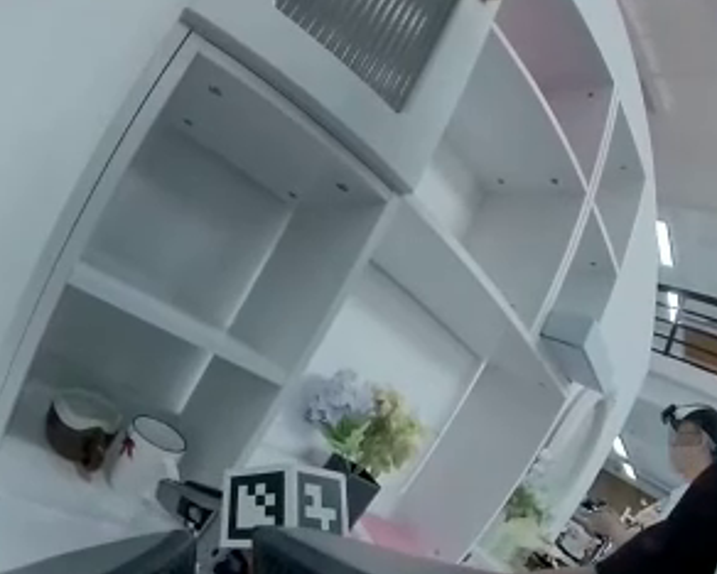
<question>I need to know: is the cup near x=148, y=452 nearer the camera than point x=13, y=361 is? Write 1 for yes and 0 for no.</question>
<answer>0</answer>
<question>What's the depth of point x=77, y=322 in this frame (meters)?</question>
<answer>about 0.439 m</answer>
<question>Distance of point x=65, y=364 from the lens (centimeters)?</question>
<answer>about 43.0 cm</answer>
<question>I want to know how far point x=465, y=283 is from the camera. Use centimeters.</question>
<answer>about 61.4 cm</answer>
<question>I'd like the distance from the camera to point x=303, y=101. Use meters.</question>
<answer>about 0.361 m</answer>
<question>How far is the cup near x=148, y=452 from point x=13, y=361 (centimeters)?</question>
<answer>about 18.8 cm</answer>
